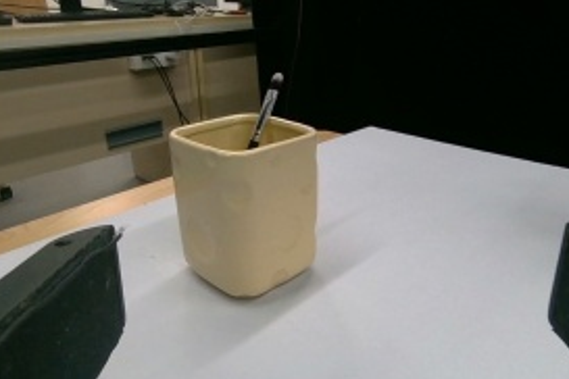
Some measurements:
For the cup, is its width over 0.05 m?
Answer:
Yes.
Give me the longest visible dimension of the cup. Measure in metres. No need to be exact.
Answer:
Maybe 0.14 m.
Which lies at a shorter distance from the camera: the cup or the pen?
Answer:
The cup is closer.
